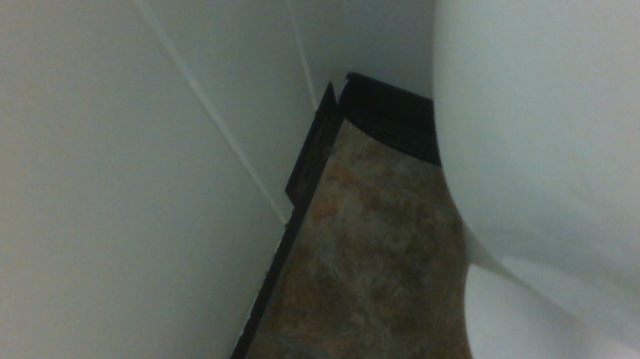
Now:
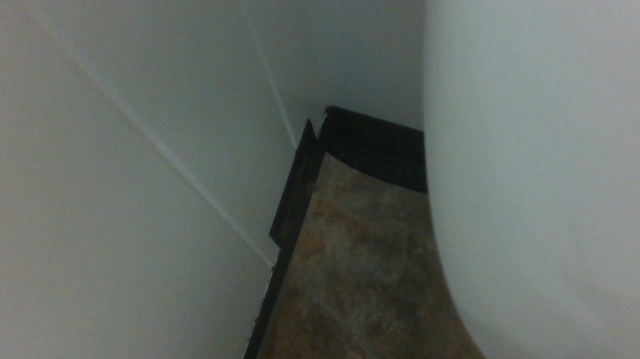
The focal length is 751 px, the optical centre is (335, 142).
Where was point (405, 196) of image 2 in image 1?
[419, 168]
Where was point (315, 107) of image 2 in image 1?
[337, 71]
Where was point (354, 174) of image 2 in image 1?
[370, 143]
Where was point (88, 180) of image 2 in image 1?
[126, 103]
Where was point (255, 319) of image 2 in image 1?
[265, 272]
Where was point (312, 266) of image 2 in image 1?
[323, 228]
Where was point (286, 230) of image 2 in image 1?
[301, 189]
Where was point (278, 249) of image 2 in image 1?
[293, 206]
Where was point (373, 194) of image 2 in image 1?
[387, 163]
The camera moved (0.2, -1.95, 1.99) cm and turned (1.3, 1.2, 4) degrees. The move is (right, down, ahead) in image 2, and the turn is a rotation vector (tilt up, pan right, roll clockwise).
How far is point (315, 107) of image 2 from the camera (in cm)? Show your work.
Match in image 1: (337, 71)
Lens distortion: small
Without the rotation = (337, 71) rotated by (-1.3, -1.2, -4) degrees = (317, 89)
Shift in y = 89 − 107 = -18 px
Pixels from centre = 89 − 142 = -53 px
Depth = (focal length × move down − pixels from centre × move ahead) / shift = (751 × (-1.95) − (-53) × 1.99) / (-18) = (-1464.45 − (-105.47)) / (-18) = -1358.98 / (-18) = 75.5 cm
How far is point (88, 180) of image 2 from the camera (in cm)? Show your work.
Match in image 1: (126, 103)
Lens distortion: small
Without the rotation = (126, 103) rotated by (-1.3, -1.2, -4) degrees = (107, 135)
Shift in y = 135 − 180 = -45 px
Pixels from centre = 135 − 142 = -7 px
Depth = (focal length × move down − pixels from centre × move ahead) / shift = (751 × (-1.95) − (-7) × 1.99) / (-45) = (-1464.45 − (-13.93)) / (-45) = -1450.52 / (-45) = 32.2 cm
